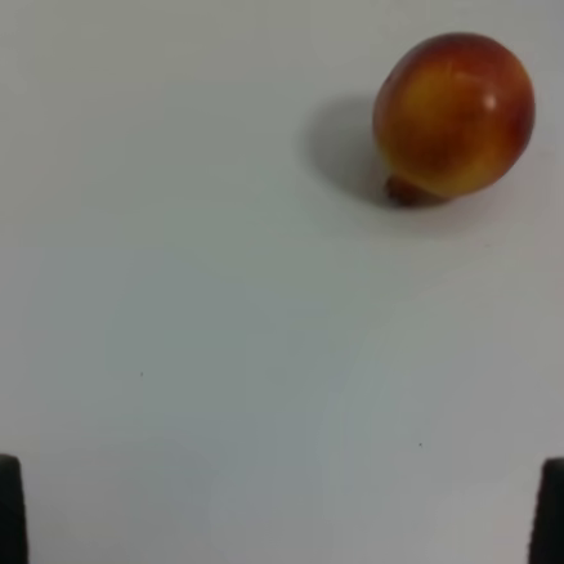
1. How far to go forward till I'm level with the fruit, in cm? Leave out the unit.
26.4
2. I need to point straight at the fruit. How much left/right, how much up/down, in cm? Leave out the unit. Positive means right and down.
9.0, -1.6
